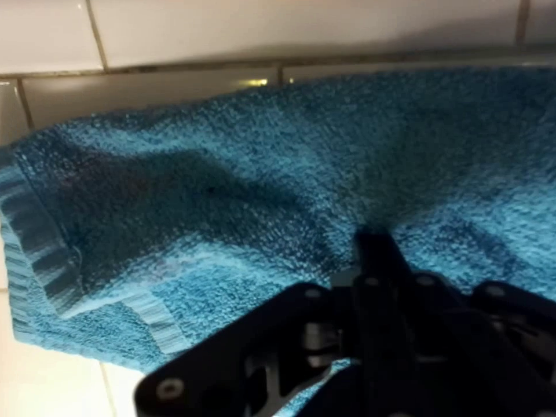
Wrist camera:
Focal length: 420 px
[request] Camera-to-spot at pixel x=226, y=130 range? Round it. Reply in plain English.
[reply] Maybe 16 centimetres.
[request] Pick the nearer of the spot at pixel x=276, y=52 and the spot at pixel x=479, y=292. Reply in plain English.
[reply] Closer: the spot at pixel x=479, y=292
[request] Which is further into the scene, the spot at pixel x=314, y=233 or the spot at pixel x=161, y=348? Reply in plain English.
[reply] The spot at pixel x=161, y=348 is the farther one.
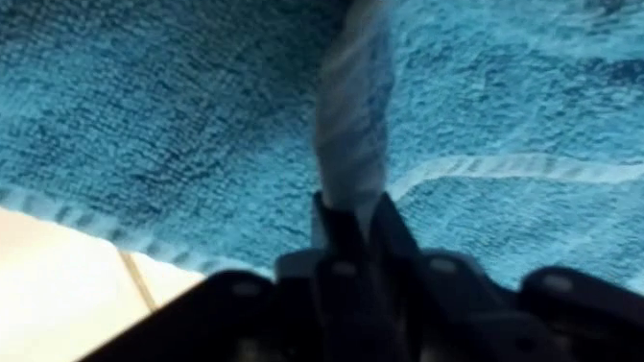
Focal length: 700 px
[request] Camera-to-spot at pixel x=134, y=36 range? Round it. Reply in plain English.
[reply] Maybe 17 centimetres.
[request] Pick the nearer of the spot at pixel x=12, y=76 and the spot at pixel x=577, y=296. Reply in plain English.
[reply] Closer: the spot at pixel x=577, y=296
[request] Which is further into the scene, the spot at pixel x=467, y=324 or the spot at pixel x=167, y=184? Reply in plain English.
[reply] The spot at pixel x=167, y=184 is the farther one.
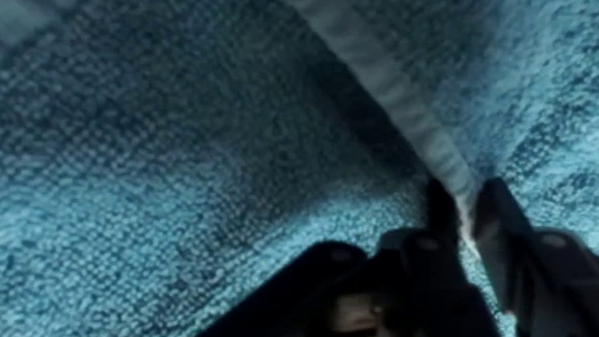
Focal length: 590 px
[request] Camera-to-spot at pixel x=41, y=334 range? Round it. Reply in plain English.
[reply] Maybe 14 centimetres.
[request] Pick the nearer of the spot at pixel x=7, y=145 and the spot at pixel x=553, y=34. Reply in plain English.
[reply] Closer: the spot at pixel x=7, y=145
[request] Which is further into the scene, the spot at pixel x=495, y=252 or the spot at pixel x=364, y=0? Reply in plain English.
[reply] The spot at pixel x=495, y=252 is the farther one.
